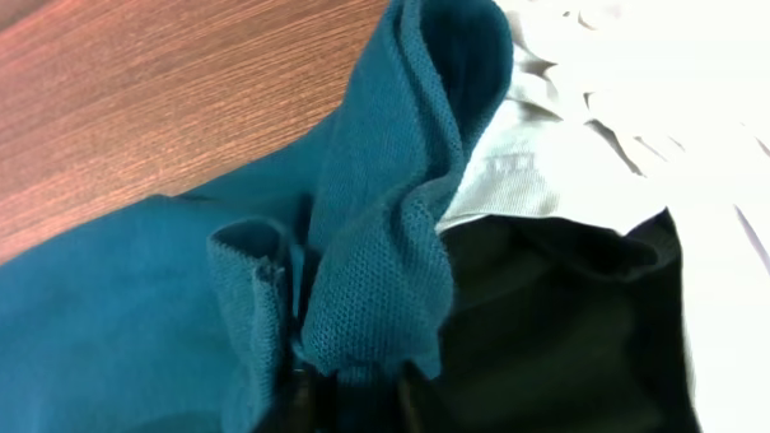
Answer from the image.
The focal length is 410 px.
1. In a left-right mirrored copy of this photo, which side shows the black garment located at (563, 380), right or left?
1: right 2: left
2: left
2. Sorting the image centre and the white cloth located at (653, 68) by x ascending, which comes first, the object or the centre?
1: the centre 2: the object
1: the centre
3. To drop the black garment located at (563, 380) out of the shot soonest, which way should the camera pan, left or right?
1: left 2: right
1: left
